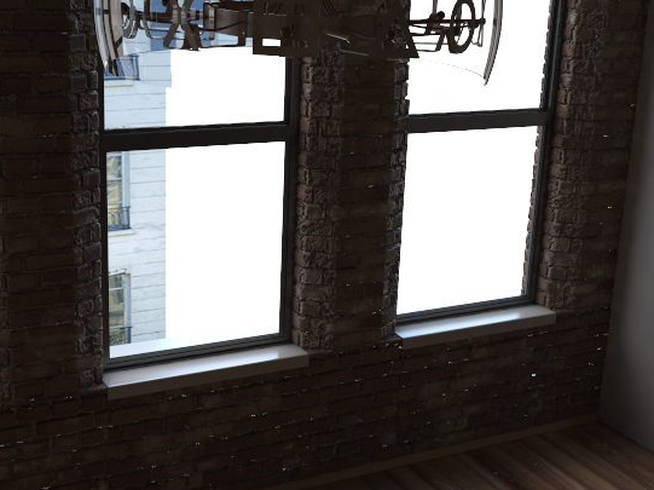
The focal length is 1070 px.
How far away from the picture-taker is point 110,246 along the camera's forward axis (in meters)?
4.54

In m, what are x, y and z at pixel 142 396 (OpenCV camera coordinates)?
(-0.80, 0.65, 4.62)

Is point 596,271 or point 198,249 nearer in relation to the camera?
point 198,249

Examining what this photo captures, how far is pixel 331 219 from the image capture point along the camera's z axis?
4839 millimetres

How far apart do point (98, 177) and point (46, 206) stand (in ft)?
0.84

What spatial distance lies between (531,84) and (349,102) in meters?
1.18

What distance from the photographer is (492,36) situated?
1992 millimetres

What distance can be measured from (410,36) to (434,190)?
3.47m

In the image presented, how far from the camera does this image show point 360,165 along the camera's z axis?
4.81 m

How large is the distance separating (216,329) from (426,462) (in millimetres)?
1349

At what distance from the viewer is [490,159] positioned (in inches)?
211

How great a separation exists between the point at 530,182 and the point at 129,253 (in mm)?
2146

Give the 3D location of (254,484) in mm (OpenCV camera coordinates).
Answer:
(-339, 1119, 5018)

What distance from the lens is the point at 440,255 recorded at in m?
5.39

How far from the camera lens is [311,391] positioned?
503 cm

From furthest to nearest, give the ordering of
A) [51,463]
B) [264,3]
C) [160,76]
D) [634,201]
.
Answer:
[634,201] > [51,463] > [160,76] > [264,3]

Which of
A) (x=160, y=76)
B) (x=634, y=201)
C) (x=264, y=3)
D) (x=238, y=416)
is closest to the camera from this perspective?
(x=264, y=3)

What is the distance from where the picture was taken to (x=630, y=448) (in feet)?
18.6

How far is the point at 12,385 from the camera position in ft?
14.2

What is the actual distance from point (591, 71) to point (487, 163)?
0.69m

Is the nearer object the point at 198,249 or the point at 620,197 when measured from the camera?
the point at 198,249

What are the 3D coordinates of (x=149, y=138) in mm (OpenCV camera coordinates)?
(-742, -445, 4476)

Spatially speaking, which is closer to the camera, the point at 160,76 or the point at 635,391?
the point at 160,76
